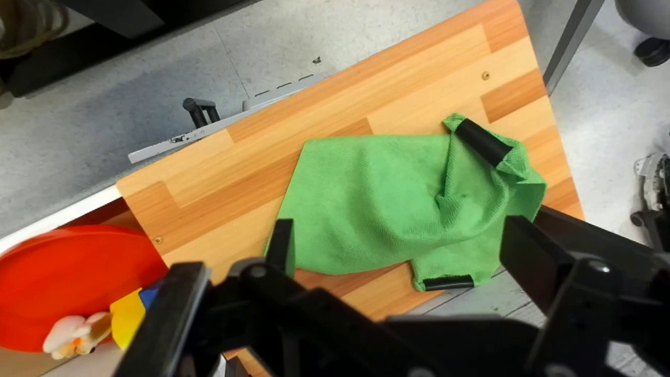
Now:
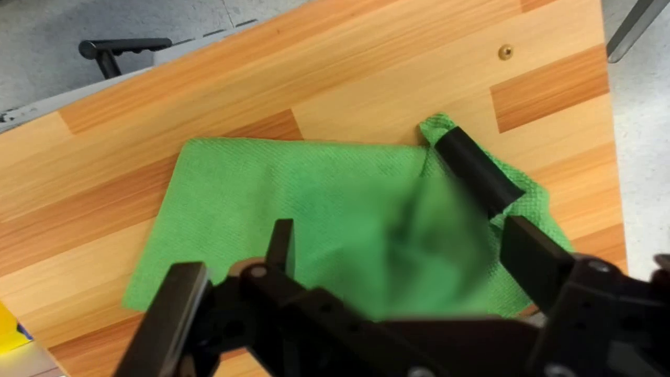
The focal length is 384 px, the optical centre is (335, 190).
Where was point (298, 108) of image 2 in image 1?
[370, 116]
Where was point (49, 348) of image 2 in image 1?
hidden
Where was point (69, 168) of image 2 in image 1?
[228, 166]
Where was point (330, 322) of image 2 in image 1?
on the gripper
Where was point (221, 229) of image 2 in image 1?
[328, 196]
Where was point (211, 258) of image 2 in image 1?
[322, 218]
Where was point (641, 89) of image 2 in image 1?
[571, 118]
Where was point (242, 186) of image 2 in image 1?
[341, 166]
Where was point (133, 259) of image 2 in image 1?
[264, 228]
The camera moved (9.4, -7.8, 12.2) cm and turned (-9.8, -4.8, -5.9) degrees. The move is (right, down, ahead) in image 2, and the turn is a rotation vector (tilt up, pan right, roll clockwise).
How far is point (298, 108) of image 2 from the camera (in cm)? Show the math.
Match in image 1: (370, 116)
Lens distortion: small
With the camera's turn undone = (370, 116) rotated by (9.8, 4.8, 5.9) degrees = (417, 50)
Shift in x = 417 - 298 = 119 px
Pixels from centre = 417 - 335 = 82 px
Depth = (focal length * move right - pixels from centre * move ahead) / shift = (384 * 9.4 - 82 * 12.2) / 119 = (3609.6 - 1000.4) / 119 = 2609.2 / 119 = 21.9 cm
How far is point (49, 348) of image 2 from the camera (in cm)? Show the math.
Match in image 1: hidden, so can't triangulate
Depth by eye: about 27.1 cm
